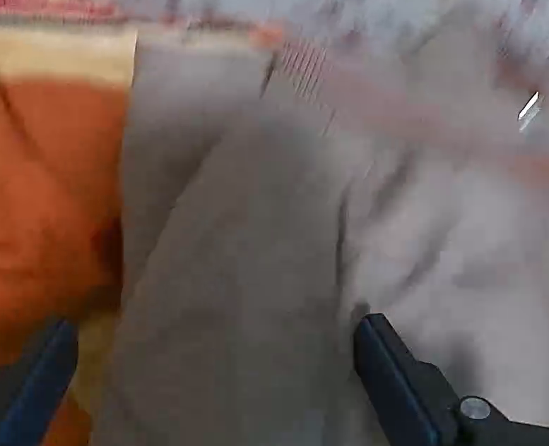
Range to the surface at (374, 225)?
0.14 metres
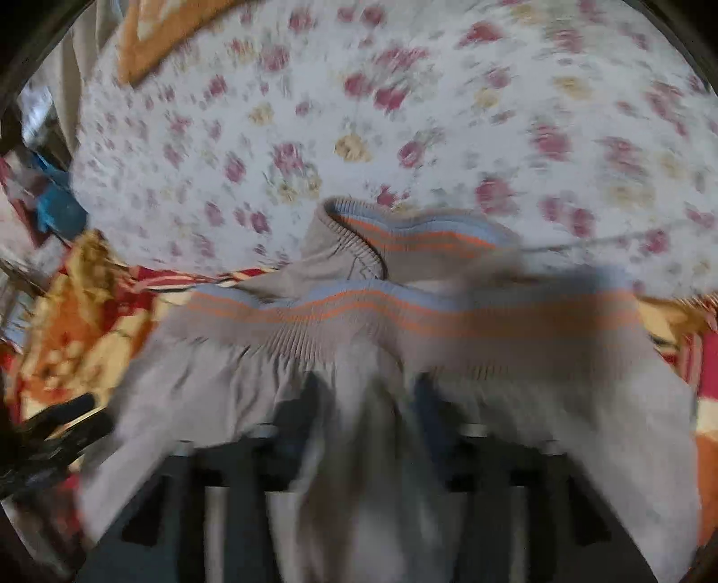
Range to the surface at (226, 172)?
0.22 metres
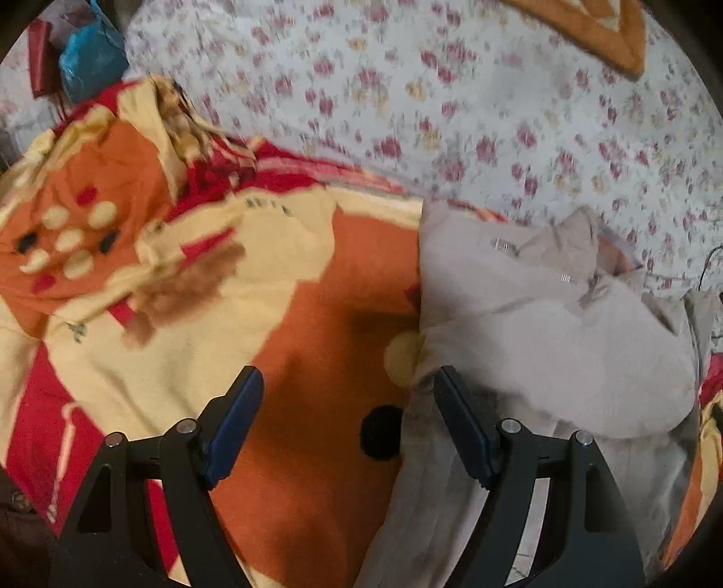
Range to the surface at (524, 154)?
0.24 metres
